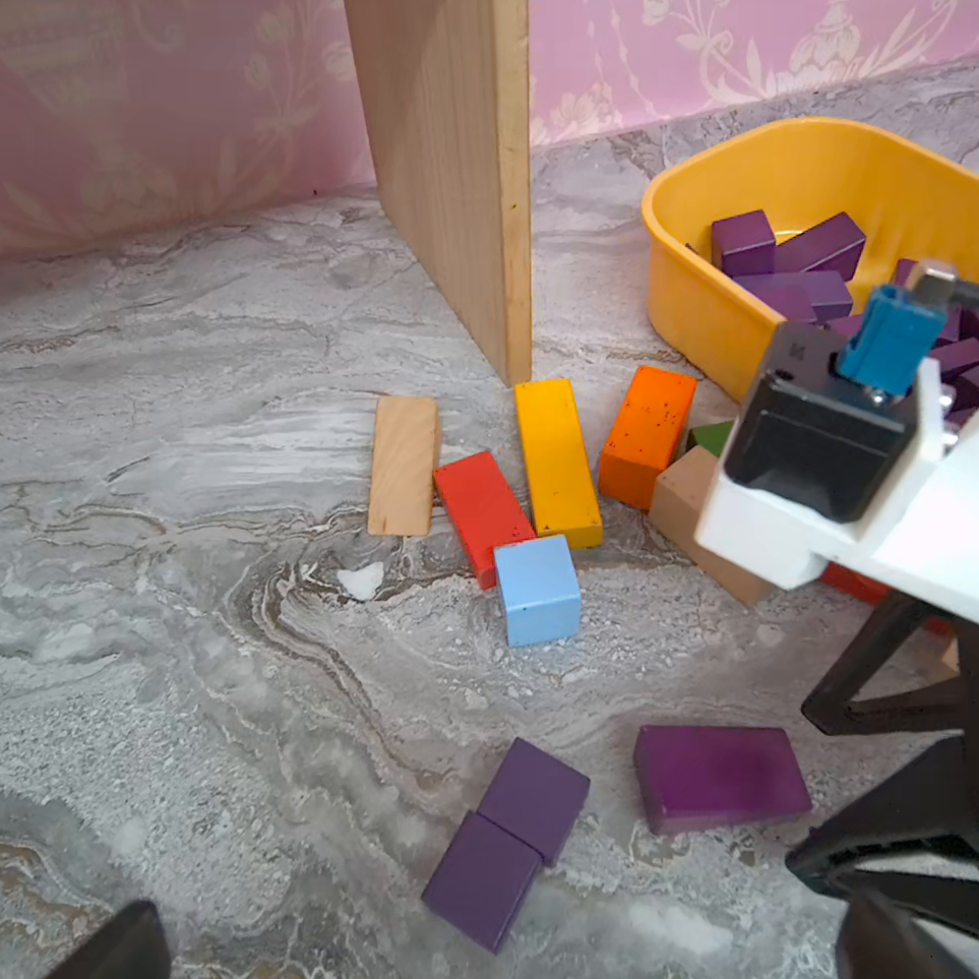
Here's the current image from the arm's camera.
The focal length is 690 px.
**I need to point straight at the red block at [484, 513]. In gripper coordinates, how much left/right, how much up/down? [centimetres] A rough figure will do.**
The alignment correction needed for the red block at [484, 513] in the end effector's frame is 1 centimetre left and 4 centimetres down.

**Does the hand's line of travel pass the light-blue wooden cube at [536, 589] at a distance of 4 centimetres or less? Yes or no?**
No.

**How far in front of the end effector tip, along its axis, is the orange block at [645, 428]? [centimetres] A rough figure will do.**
24 centimetres from the fingertips.

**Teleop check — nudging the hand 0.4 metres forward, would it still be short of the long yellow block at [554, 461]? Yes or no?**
No.

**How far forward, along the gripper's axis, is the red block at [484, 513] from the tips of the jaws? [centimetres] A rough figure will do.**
22 centimetres from the fingertips.

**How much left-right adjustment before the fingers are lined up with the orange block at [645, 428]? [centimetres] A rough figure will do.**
Roughly 6 centimetres right.

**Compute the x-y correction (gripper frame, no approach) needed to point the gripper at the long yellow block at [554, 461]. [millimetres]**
To center the long yellow block at [554, 461] on the tool axis, the gripper moves 23 millimetres right and 28 millimetres down.

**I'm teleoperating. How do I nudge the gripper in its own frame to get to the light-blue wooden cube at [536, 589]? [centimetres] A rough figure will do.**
Go 1 centimetre right, 5 centimetres down and 17 centimetres forward.

